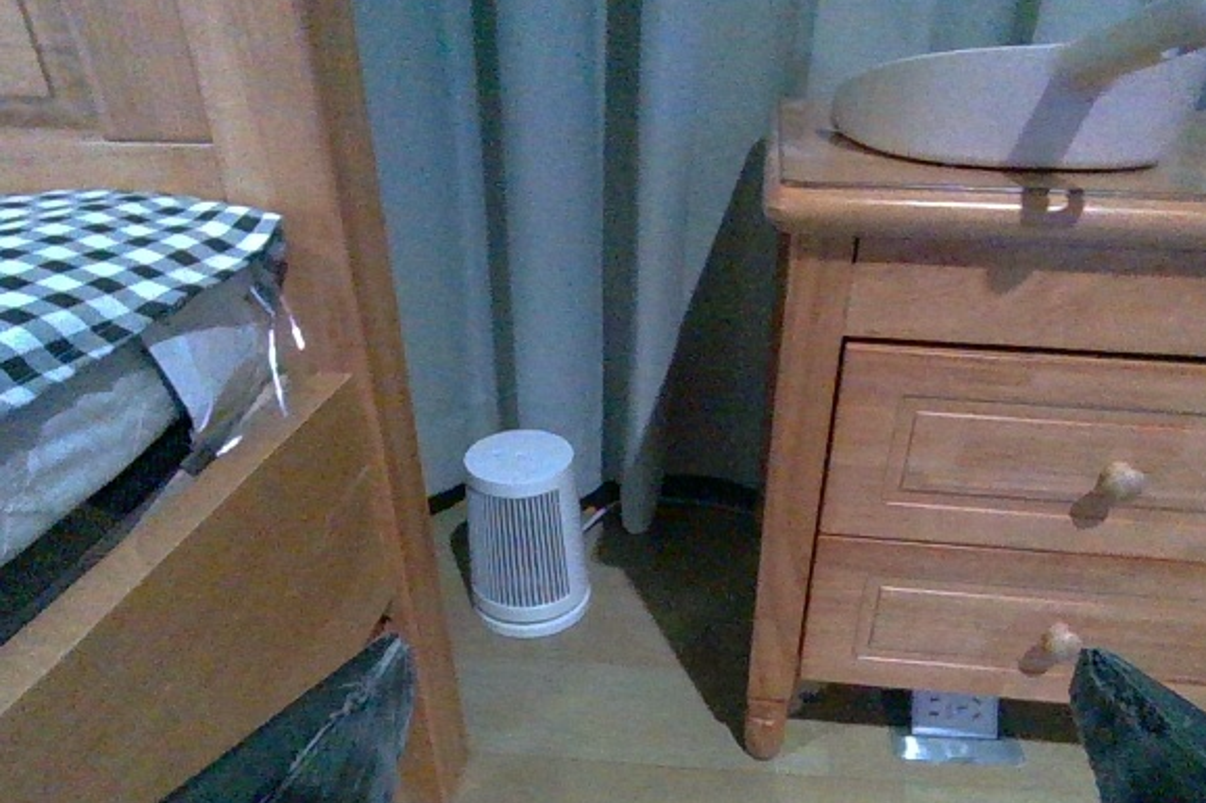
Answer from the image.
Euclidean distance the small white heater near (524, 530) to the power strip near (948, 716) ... 0.456 metres.
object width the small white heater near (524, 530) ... 0.121 metres.
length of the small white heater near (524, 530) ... 0.228 metres.
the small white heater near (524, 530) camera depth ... 0.858 metres.
